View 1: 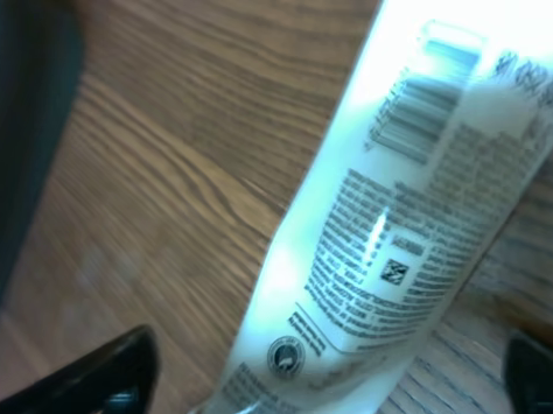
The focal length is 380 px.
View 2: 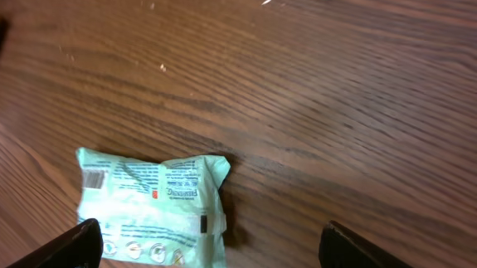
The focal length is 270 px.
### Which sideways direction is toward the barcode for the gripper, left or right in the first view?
right

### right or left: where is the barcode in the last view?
left

